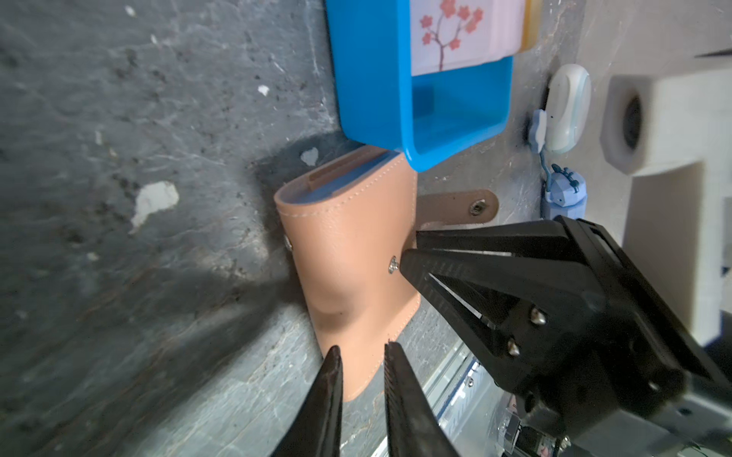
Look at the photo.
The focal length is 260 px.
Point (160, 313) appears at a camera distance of 0.075 metres.
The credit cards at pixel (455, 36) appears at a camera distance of 0.082 metres.
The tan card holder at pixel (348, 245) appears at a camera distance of 0.096 metres.
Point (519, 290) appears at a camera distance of 0.106 metres.
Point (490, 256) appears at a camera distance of 0.115 metres.
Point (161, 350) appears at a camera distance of 0.077 metres.
